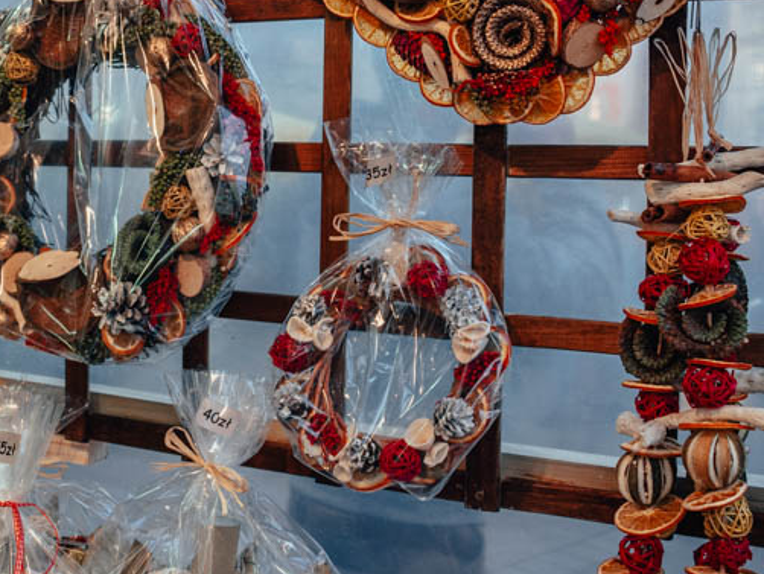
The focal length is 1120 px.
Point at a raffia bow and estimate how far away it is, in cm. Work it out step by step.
Position in the image: (387, 223)
Opposite edges: (332, 224), (460, 230)
Apparent size = √((460 − 332)² + (230 − 224)²) = 128 px
True size ≈ 11.6 cm
Depth = focal length × true size ÷ apparent size = 1120 × 11.6 ÷ 128 = 101.5 cm
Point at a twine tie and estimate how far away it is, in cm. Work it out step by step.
Position in the image: (212, 469)
Opposite edges: (166, 437), (241, 498)
Apparent size = √((241 − 166)² + (498 − 437)²) = 97 px
True size ≈ 8.2 cm
Depth = focal length × true size ÷ apparent size = 1120 × 8.2 ÷ 97 = 94.7 cm
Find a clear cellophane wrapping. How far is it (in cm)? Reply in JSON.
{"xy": [113, 137], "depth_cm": 105.3}
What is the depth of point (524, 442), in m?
1.033
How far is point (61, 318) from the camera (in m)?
1.001
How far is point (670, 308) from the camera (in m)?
0.844
